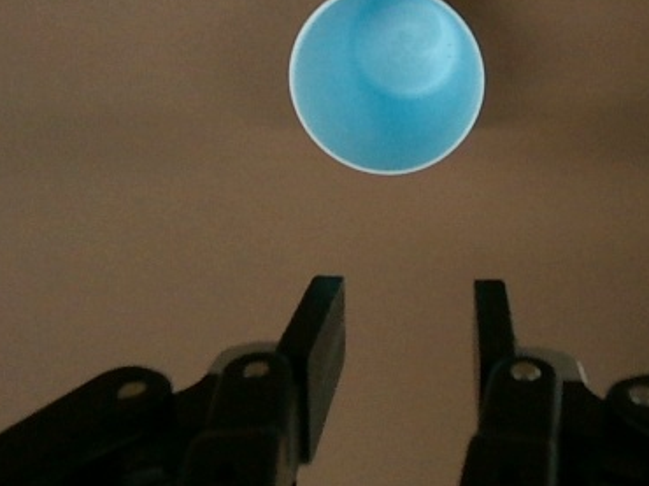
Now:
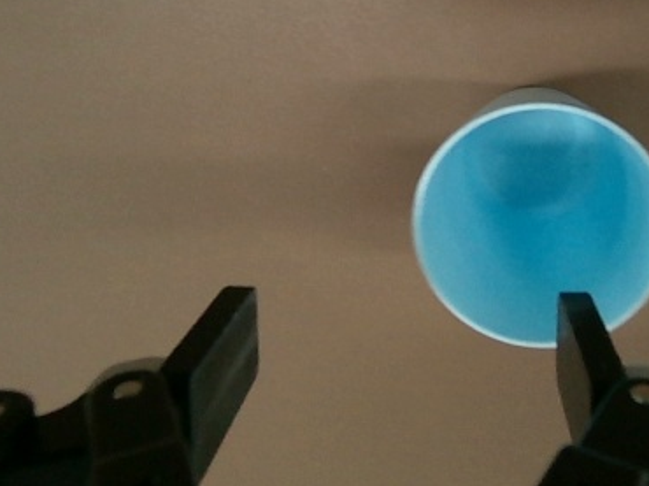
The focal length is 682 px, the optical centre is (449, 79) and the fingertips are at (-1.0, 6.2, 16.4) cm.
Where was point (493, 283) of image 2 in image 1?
[357, 133]
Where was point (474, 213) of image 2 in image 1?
[342, 75]
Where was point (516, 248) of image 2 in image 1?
[375, 112]
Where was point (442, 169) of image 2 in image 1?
[316, 29]
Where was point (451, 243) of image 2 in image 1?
[323, 95]
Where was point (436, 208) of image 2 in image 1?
[310, 64]
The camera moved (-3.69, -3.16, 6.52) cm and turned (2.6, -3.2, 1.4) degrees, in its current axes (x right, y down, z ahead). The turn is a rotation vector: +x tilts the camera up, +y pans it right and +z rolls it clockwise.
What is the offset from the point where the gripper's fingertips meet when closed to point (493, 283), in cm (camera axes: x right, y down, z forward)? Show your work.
Same point in image 1: (357, 133)
Lens distortion: small
Corrected for the turn = (357, 133) rotated by (-2.6, 3.2, -1.4) degrees = (397, 166)
Parallax in y = 166 - 283 = -117 px
Pixels from centre = 166 - 79 = 87 px
Depth = (focal length · move down - pixels from centre · move ahead) / parallax = (682 · (-3.16) - 87 · 6.52) / (-117) = (-2155.12 - 567.24) / (-117) = -2722.36 / (-117) = 23.3 cm
Right of the camera = (x - centre x) · depth / focal length = (493 - 449) · 23.3 / 682 = 1.5 cm
Down from the camera = (y - centre y) · depth / focal length = (283 - 79) · 23.3 / 682 = 7.0 cm
From the fingertips = (right, down, depth) - fingertips = (1.5, 7.0, 23.3) - (-1.0, 6.2, 16.4) = (2.5, 0.8, 6.9) cm
Would closing now pinch that exact spot? no
